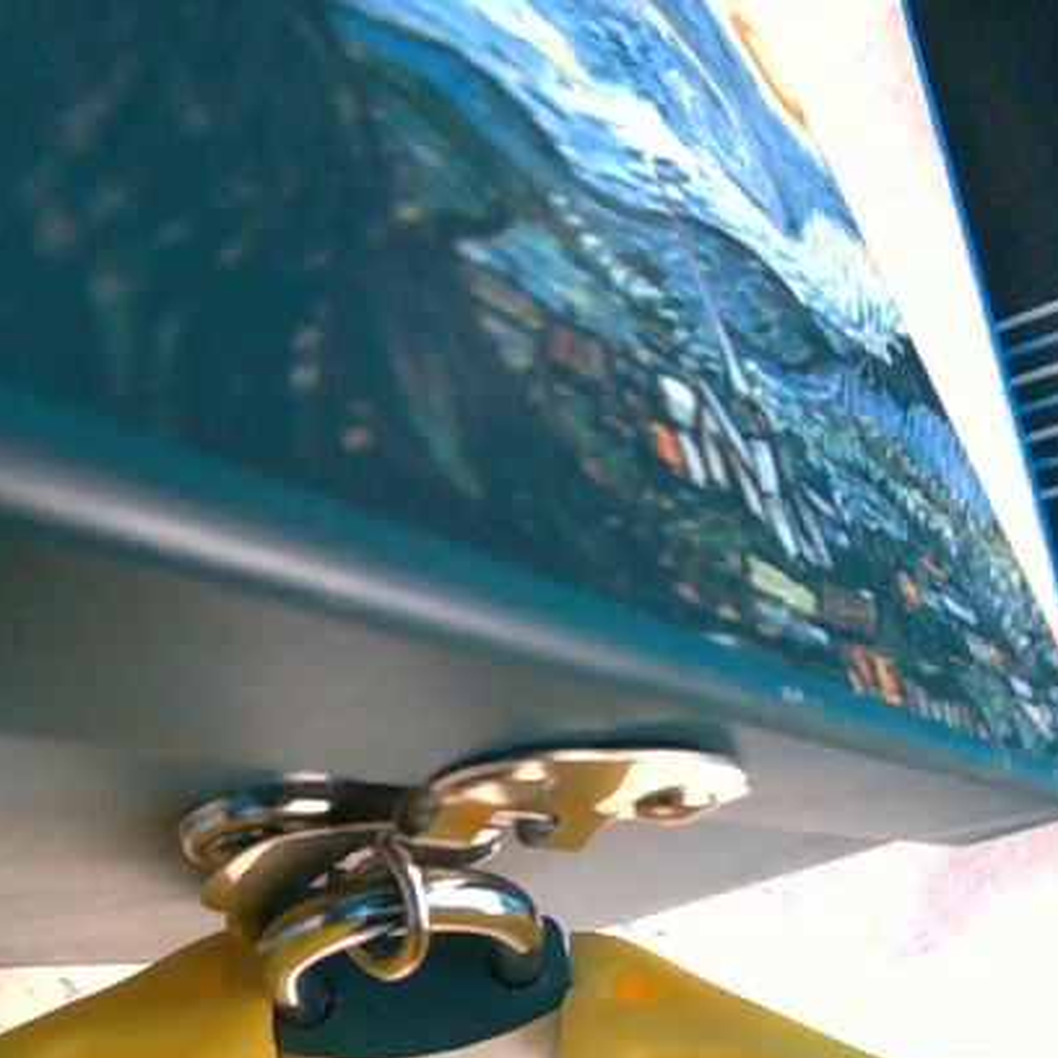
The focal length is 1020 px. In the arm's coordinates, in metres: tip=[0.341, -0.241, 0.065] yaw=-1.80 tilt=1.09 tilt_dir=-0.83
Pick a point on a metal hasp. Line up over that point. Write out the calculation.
Metal hasp: pixel (591, 786)
Spot straight below the gripper: (110, 988)
Offset right in the picture ≈ -0.006 m (measured in the arm's xy plane; from this camera angle, the point appears right of the landing spot)
Offset up in the picture ≈ 0.016 m
Picture right, in the arm's axes = (cos(yaw), sin(yaw)) = (cos(-1.80), sin(-1.80)) = (-0.227, -0.974)
Picture up, in the arm's axes = (-sin(yaw), cos(yaw)) = (0.974, -0.227)
Move = offset right · picture right + offset up · picture up = -0.006 · (-0.227, -0.974) + 0.016 · (0.974, -0.227) = (0.017, 0.002) m
Goal = tip + move = (0.341, -0.241) + (0.017, 0.002) = (0.358, -0.239) m
Distance to move = √(0.017² + 0.002²) = 0.017 m
Already lined up (within 0.02 m)? 0.017 < 0.02, so yes
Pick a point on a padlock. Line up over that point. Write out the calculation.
Padlock: pixel (448, 1015)
Spot straight below the gripper: (110, 988)
Offset right in the picture ≈ -0.012 m (measured in the arm's xy plane; from this camera angle, the point appears right of the landing spot)
Offset up in the picture ≈ -0.001 m
Picture right, in the arm's axes = (cos(yaw), sin(yaw)) = (cos(-1.80), sin(-1.80)) = (-0.227, -0.974)
Picture up, in the arm's axes = (-sin(yaw), cos(yaw)) = (0.974, -0.227)
Move = offset right · picture right + offset up · picture up = -0.012 · (-0.227, -0.974) + (-0.001) · (0.974, -0.227) = (0.002, 0.012) m
Goal = tip + move = (0.341, -0.241) + (0.002, 0.012) = (0.343, -0.229) m
Distance to move = √(0.002² + 0.012²) = 0.012 m
Already lined up (within 0.02 m)? 0.012 < 0.02, so yes
